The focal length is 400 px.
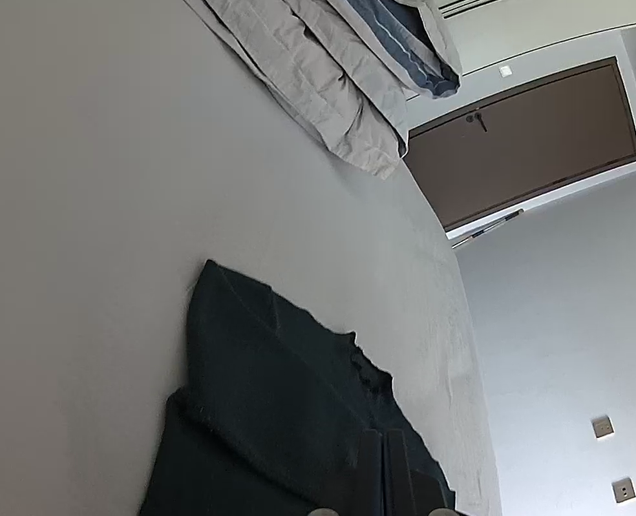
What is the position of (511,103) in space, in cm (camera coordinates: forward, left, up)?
(254.2, -135.9, 121.8)

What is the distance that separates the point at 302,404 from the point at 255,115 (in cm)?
44.4

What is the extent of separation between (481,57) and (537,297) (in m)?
1.615

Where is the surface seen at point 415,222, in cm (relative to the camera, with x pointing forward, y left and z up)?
(124.9, -31.0, 11.9)

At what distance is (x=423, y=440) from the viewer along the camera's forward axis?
572 mm

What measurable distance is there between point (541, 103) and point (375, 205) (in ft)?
7.826

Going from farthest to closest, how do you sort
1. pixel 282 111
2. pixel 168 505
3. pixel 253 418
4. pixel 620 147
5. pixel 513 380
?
1. pixel 620 147
2. pixel 513 380
3. pixel 282 111
4. pixel 253 418
5. pixel 168 505

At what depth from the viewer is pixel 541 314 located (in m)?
2.113

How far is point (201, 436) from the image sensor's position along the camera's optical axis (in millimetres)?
258

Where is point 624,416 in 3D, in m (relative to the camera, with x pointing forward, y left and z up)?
(1.311, -1.403, -0.675)

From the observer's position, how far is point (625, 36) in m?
1.833

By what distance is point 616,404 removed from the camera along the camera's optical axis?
1382 millimetres

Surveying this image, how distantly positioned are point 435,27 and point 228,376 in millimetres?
790

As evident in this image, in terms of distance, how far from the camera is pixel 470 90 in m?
2.493

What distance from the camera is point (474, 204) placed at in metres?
3.085

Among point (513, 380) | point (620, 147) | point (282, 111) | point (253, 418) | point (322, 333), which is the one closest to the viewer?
point (253, 418)

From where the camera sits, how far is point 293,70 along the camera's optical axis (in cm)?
66.3

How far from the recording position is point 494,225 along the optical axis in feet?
10.122

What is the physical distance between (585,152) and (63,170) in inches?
131.44

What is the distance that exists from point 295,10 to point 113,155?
49.7cm

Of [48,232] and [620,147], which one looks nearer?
[48,232]

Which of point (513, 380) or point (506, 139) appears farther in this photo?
point (506, 139)

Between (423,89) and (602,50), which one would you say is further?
(602,50)
